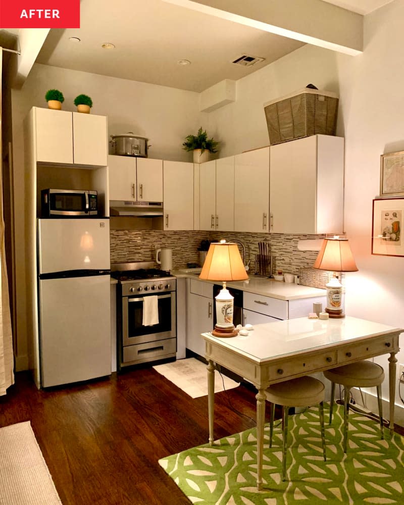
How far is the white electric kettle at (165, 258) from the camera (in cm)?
467.6
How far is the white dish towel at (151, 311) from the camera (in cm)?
416.0
